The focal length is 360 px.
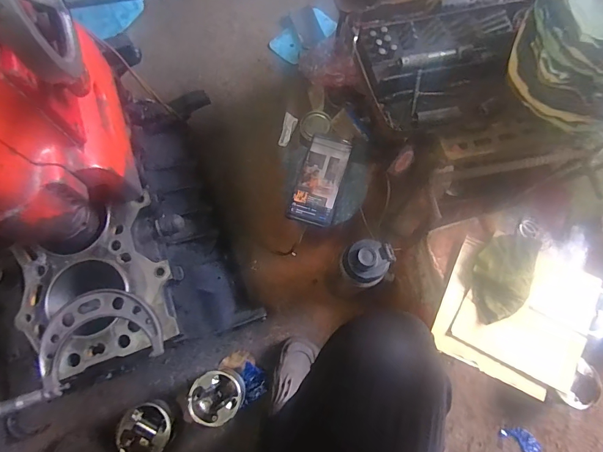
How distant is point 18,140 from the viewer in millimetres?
329

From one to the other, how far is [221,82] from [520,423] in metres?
1.009

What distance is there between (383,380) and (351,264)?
8.87 inches

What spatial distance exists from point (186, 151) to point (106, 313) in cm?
44.1

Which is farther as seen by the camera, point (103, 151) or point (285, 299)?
point (285, 299)

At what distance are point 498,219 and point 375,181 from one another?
9.16 inches

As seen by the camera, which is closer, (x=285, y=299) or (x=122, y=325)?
(x=122, y=325)

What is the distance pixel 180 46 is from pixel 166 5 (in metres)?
0.131

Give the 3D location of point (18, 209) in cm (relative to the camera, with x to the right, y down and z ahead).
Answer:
(-26.5, -1.6, 34.0)

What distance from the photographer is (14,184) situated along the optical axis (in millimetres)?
329

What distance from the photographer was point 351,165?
649 mm

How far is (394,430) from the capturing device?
0.328 m

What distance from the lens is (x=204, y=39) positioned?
954 millimetres

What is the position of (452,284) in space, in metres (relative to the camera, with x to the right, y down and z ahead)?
(0.256, 0.100, 0.616)

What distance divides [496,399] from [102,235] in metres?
0.789

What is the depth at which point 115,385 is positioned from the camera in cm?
69.7

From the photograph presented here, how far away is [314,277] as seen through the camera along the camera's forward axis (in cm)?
79.0

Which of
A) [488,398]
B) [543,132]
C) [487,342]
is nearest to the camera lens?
[543,132]

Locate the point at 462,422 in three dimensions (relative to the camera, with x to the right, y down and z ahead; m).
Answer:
(0.315, 0.384, 0.710)

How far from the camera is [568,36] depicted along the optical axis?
407mm

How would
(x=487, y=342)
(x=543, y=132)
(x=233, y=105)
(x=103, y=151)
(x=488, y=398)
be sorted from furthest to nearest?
(x=233, y=105) > (x=488, y=398) > (x=487, y=342) > (x=543, y=132) > (x=103, y=151)

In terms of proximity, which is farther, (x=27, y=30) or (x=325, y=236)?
(x=325, y=236)

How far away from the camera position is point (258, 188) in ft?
2.759
